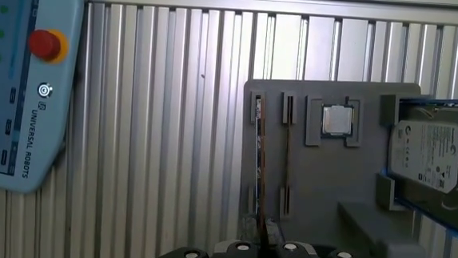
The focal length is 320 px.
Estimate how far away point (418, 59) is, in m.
0.365
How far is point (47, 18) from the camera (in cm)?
34.4
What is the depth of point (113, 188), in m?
0.394
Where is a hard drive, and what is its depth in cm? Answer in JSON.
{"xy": [440, 142], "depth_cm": 27.2}
